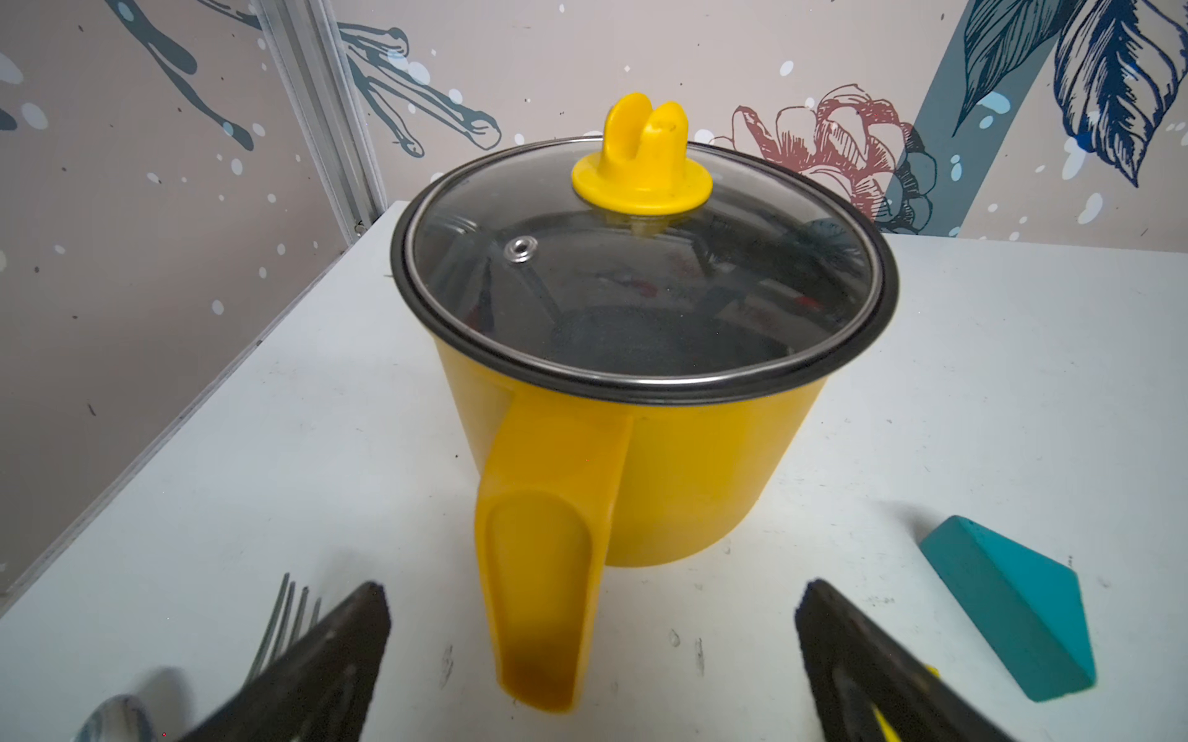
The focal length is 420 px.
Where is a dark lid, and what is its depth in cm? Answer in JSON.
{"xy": [719, 302], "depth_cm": 11.0}
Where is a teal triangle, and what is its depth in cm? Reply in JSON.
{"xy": [1045, 583], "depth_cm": 15.9}
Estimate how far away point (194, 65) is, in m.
0.29
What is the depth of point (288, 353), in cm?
27.8
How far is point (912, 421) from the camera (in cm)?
24.9
